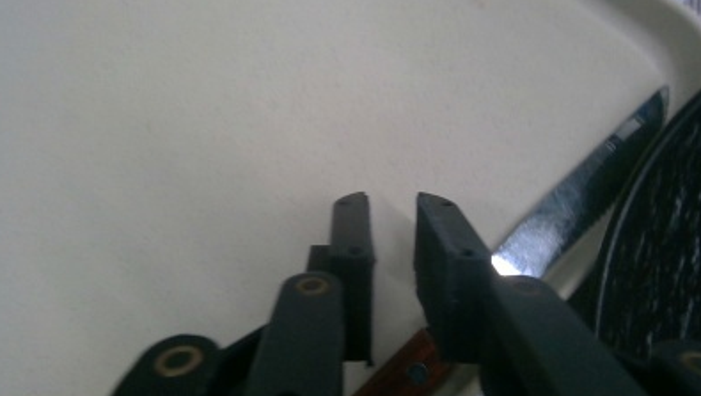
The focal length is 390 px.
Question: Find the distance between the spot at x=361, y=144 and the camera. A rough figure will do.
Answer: Roughly 5 in from the viewpoint.

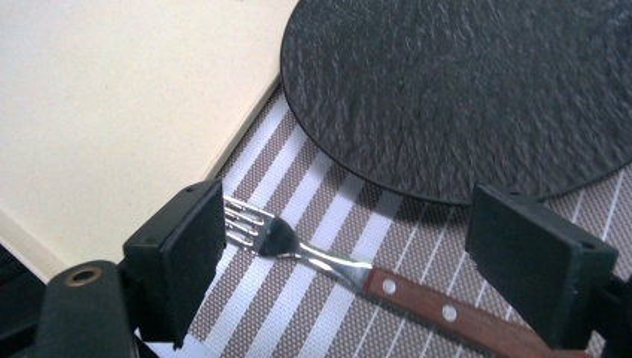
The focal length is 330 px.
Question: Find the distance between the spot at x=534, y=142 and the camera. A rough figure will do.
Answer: Roughly 6 in from the viewpoint.

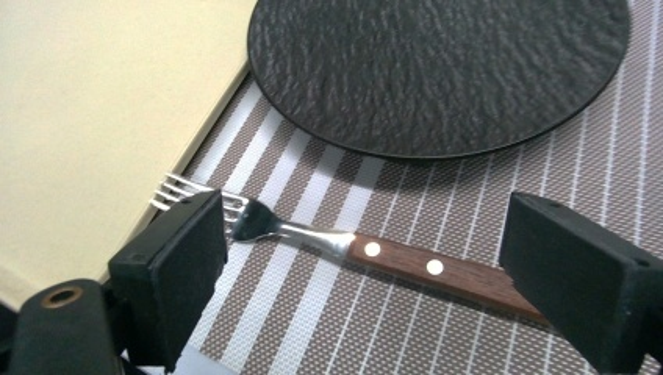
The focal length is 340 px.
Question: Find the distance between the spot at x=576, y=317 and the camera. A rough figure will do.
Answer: Roughly 3 in from the viewpoint.

